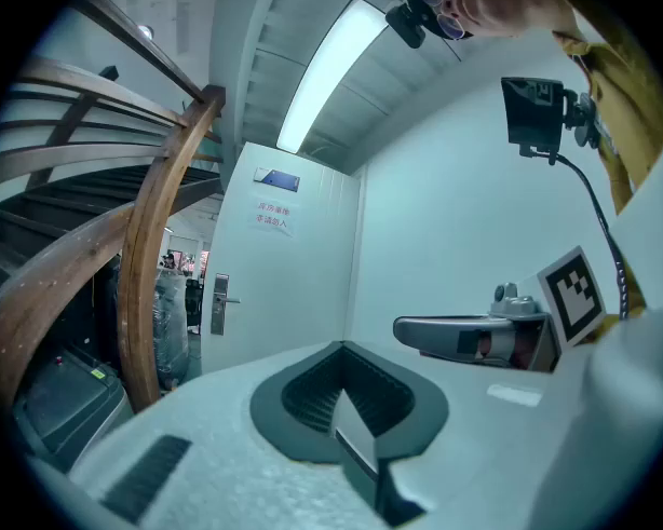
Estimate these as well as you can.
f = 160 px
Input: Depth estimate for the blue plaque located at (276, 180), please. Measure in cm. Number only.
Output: 94.9
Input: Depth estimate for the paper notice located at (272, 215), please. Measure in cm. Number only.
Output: 93.3
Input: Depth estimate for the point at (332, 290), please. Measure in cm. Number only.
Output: 105.9
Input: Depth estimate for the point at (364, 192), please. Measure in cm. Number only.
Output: 113.1
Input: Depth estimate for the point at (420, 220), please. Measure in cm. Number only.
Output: 72.9
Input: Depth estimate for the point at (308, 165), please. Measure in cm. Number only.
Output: 103.9
